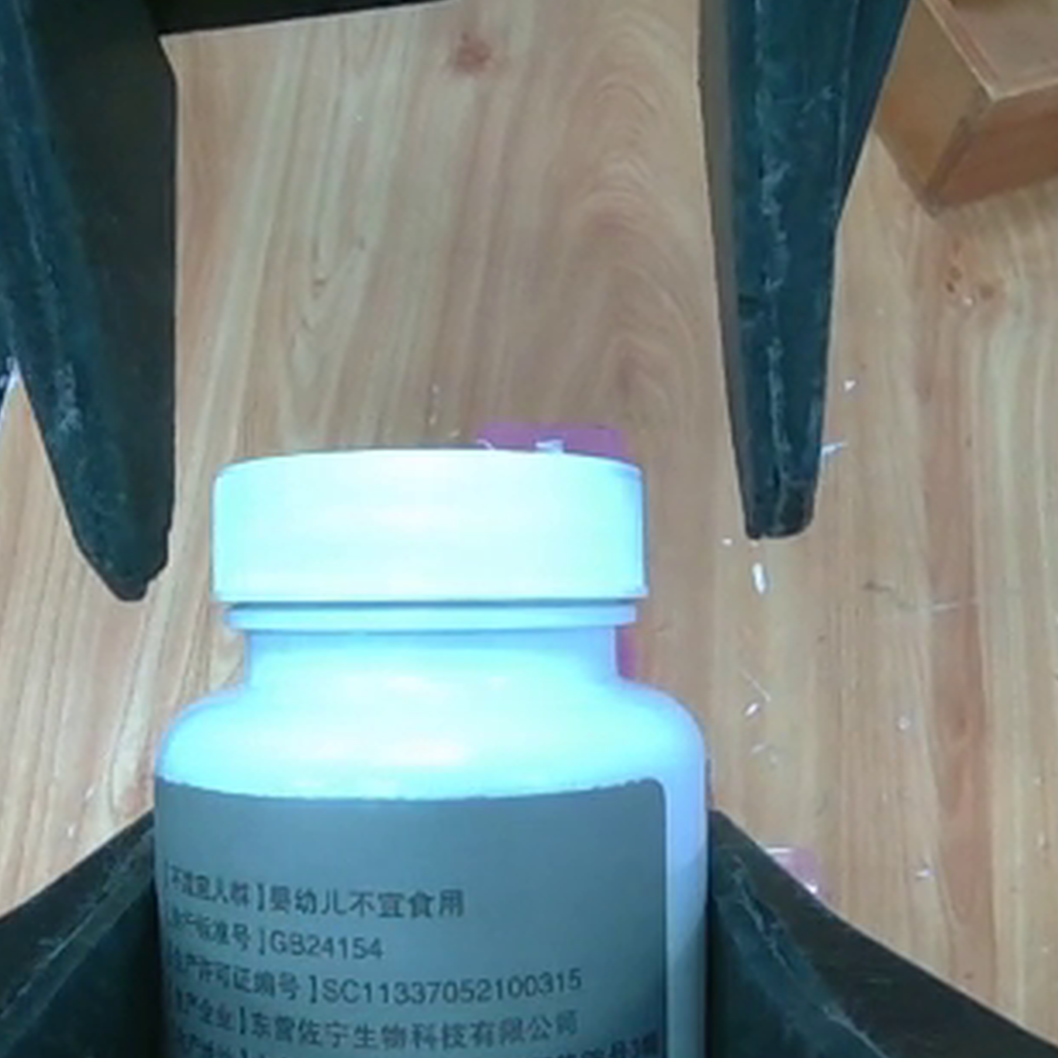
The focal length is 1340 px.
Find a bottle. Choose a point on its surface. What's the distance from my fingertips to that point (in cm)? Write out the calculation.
Where the fingertips would meet: pixel (443, 844), depth ≈ 14.9 cm
Bottle: pixel (431, 829), depth ≈ 9.9 cm
Forward = object depth - fingertip depth = 9.9 - 14.9 = -5.0 cm
Right of the fingertips ≈ 0.1 cm
Down from the fingertips ≈ -0.8 cm
Total distance = √(forward² + right² + down²) = √((-5.0)² + 0.1² + (-0.8)²) = 5.1 cm
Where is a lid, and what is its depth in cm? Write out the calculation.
Pixel: (417, 523)
Edge pixels: (214, 527), (640, 527)
Span in the image = 640 - 214 = 426 px
True span ≈ 3.6 cm
Depth = focal length × true span / span in the image = 1340 × 3.6 / 426 = 11.3 cm
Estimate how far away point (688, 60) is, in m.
0.430
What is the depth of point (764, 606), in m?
0.359
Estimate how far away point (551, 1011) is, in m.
0.101
